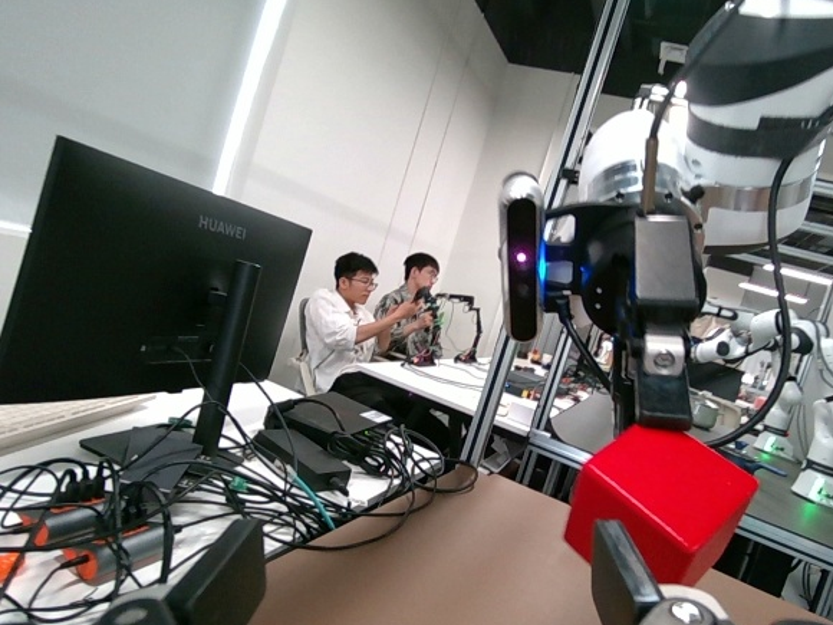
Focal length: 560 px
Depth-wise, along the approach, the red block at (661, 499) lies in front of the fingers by 8 cm.
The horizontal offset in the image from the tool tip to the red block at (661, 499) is 10 cm right.
